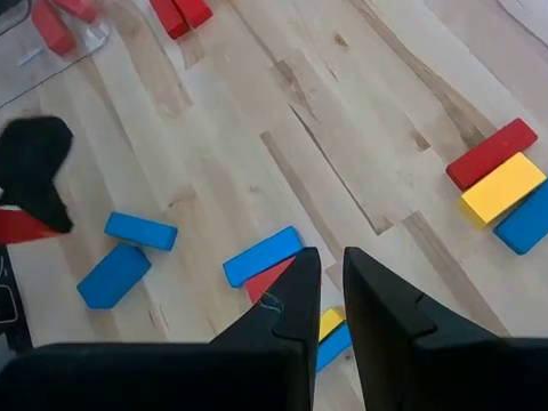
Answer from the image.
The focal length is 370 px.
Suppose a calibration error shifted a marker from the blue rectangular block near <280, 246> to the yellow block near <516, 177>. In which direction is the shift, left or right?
right

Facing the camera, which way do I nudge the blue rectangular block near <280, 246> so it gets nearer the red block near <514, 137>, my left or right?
left

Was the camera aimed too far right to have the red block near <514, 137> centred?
no

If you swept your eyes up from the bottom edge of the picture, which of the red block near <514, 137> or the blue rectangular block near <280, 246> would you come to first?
the blue rectangular block

